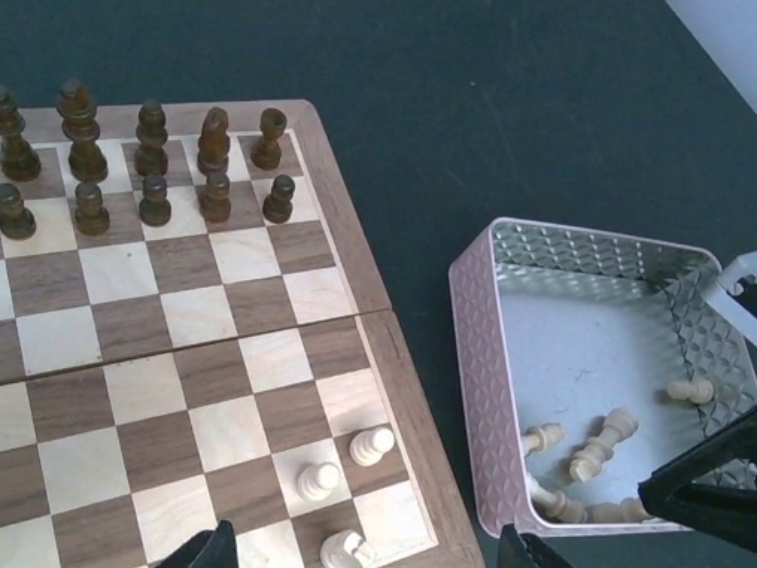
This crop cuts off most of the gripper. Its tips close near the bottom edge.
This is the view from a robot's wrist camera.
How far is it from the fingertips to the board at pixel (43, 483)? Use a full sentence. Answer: Measured at the fingertips, my distance to the board at pixel (43, 483) is 19.0 cm.
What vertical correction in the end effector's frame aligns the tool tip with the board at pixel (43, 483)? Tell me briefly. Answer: Move 7.4 cm down.
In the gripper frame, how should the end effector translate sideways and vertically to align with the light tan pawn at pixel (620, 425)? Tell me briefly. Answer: It's 14.5 cm to the right and 10.9 cm down.
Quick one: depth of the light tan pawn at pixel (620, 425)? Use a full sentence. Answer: The image puts the light tan pawn at pixel (620, 425) at a depth of 34.0 cm.
